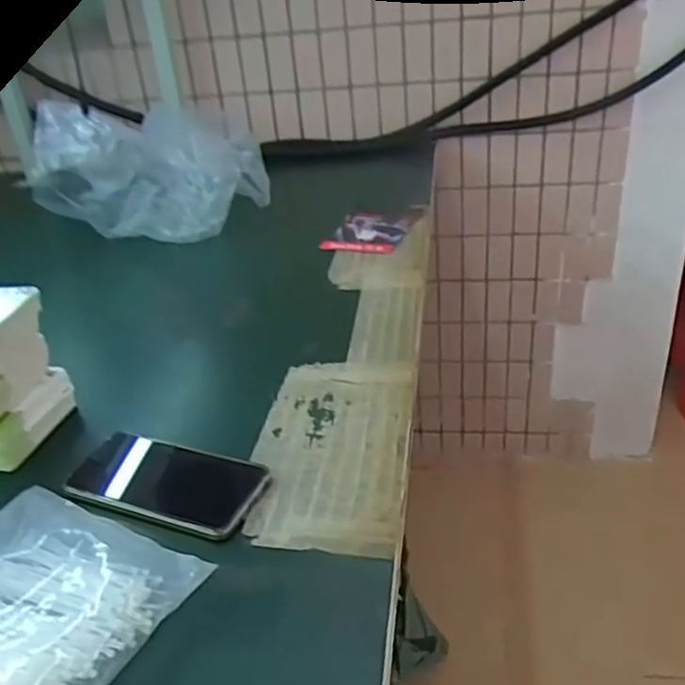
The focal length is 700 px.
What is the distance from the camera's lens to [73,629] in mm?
447

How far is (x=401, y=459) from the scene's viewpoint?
56.4 cm

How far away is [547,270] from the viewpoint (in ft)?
4.29

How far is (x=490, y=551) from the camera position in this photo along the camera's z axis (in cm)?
132.3

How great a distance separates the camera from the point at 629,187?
3.911ft

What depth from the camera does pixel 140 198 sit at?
865 mm

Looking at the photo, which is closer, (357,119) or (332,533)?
(332,533)

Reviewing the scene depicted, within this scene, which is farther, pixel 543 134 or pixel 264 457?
pixel 543 134

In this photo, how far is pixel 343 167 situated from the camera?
3.823ft

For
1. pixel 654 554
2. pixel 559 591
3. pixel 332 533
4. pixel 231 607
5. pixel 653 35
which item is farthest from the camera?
pixel 654 554

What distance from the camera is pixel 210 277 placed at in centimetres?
116.1

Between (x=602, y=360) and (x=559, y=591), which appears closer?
(x=559, y=591)

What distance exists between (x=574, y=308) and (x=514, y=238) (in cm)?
20.3

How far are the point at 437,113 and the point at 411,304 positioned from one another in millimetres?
501

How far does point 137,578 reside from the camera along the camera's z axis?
47.7 centimetres

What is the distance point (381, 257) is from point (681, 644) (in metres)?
1.32

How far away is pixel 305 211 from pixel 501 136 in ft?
1.15

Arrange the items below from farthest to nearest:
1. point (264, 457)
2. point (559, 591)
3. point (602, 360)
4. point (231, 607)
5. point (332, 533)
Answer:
point (602, 360) → point (559, 591) → point (264, 457) → point (332, 533) → point (231, 607)

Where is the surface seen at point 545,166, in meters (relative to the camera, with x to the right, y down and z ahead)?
(0.344, -0.299, 1.179)

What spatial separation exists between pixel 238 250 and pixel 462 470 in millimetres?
730

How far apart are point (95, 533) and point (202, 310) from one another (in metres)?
0.71

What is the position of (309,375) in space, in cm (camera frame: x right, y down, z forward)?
(-3.2, 3.2, 66.2)

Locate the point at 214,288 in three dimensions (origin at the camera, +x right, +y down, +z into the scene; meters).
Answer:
(-0.218, -0.092, 1.178)
